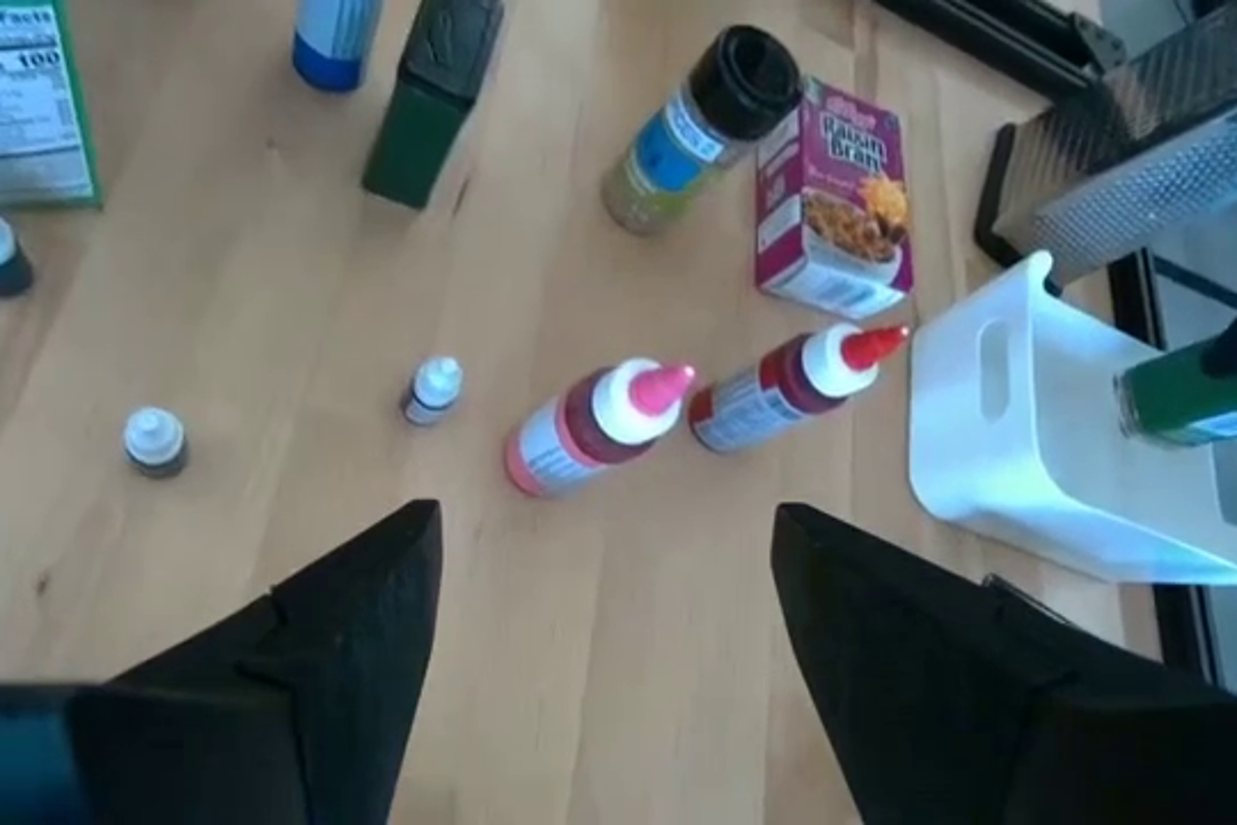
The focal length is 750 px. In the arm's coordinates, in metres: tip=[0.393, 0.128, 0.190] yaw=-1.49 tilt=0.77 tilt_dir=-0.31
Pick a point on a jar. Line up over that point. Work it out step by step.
Jar: pixel (1192, 393)
Spot straight below the gripper: (389, 619)
Gap right in the image ~ 0.406 m
Gap up in the image ~ 0.124 m
Image right, in the arm's axes = (cos(yaw), sin(yaw)) = (cos(-1.49), sin(-1.49)) = (0.081, -0.997)
Image up, in the arm's axes = (-sin(yaw), cos(yaw)) = (0.997, 0.081)
Move = gap right * image right + gap up * image up = 0.406 * (0.081, -0.997) + 0.124 * (0.997, 0.081) = (0.157, -0.395) m
Target = tip + move = (0.393, 0.128) + (0.157, -0.395) = (0.550, -0.267) m
Distance to move = sqrt(0.157**2 + (-0.395)**2) = 0.425 m
Lined up before the move (within 0.02 m)? 0.425 >= 0.02, so no
